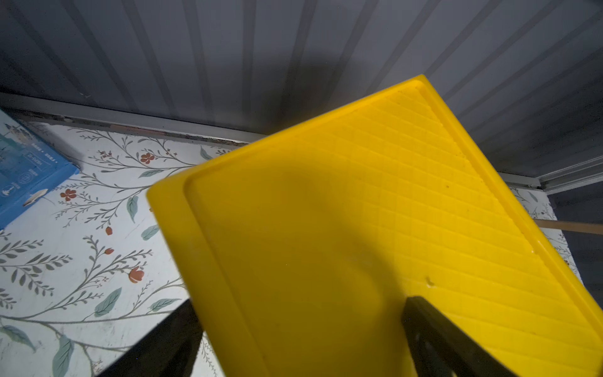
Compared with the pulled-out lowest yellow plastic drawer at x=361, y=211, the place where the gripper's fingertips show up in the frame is lower.
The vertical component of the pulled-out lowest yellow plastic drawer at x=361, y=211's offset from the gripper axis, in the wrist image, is 31 mm up.
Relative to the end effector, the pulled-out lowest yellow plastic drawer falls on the right.
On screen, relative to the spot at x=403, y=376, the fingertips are higher.
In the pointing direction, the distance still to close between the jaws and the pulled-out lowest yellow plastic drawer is 27 mm.
